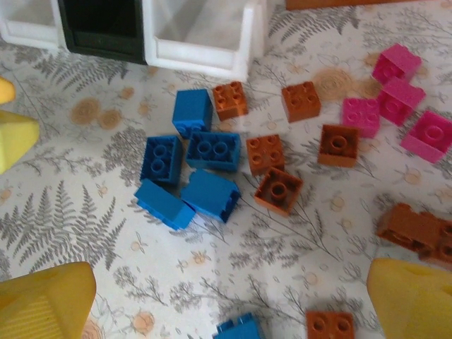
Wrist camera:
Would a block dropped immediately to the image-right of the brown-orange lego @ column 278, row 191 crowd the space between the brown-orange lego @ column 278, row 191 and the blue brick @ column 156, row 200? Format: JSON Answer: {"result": "no"}
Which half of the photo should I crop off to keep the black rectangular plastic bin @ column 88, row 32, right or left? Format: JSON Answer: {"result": "right"}
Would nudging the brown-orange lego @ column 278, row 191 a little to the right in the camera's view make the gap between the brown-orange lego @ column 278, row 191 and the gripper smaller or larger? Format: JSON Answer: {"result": "larger"}
